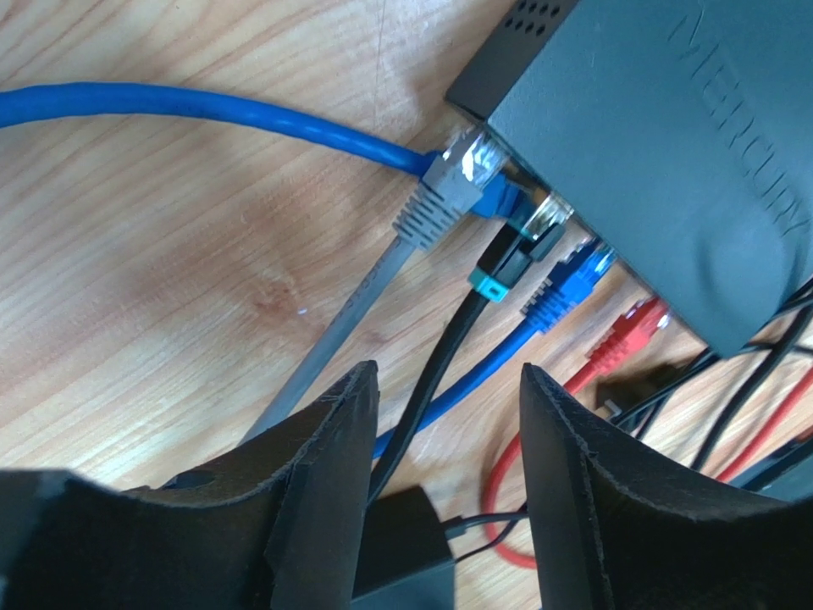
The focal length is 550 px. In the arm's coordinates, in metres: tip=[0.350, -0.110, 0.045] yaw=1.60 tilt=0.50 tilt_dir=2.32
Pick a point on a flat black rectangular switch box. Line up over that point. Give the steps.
Flat black rectangular switch box: at (691, 152)
Spot straight below the gripper: (405, 312)
Gap right in the picture: about 0.078 m
Gap up in the picture: about 0.052 m
Picture right, in the arm's axes = (cos(yaw), sin(yaw)) = (cos(1.60), sin(1.60)) = (-0.029, 1.000)
Picture up, in the arm's axes = (-sin(yaw), cos(yaw)) = (-1.000, -0.029)
Move = gap right * picture right + gap up * picture up = 0.078 * (-0.029, 1.000) + 0.052 * (-1.000, -0.029) = (-0.054, 0.076) m
New position = tip + move = (0.350, -0.110) + (-0.054, 0.076) = (0.296, -0.034) m
Distance to move = sqrt((-0.054)^2 + 0.076^2) = 0.093 m
Already lined up (within 0.02 m)? 0.093 >= 0.02, so no
